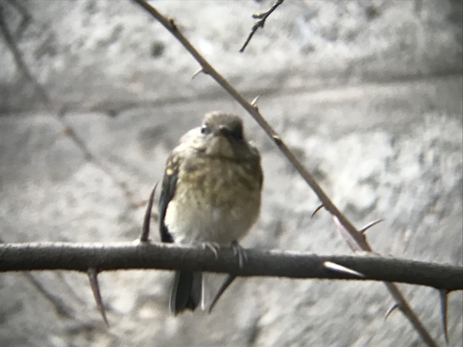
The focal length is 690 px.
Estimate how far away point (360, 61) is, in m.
0.516
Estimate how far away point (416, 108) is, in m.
0.501
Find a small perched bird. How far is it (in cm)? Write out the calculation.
Location: (208, 194)
Edge pixels: (178, 312), (229, 114)
Span in pixels = √((229 − 178)² + (312 − 114)²) = 204 px
True span ≈ 11.0 cm
Distance from the camera = focal length × true span ÷ span in pixels = 690 × 11.0 ÷ 204 = 37.2 cm
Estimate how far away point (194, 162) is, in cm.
36.3
